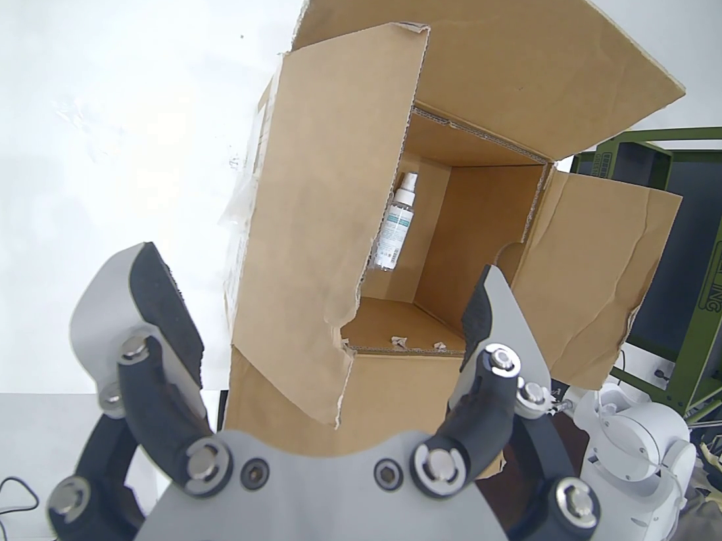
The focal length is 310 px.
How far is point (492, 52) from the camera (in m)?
0.21
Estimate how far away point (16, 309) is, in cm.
33.5
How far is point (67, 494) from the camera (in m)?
0.06
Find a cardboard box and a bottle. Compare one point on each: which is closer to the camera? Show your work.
Cardboard box: at (504, 75), depth ≈ 23.4 cm
Bottle: at (399, 212), depth ≈ 42.8 cm
Comparison: 23.4 < 42.8
Answer: cardboard box
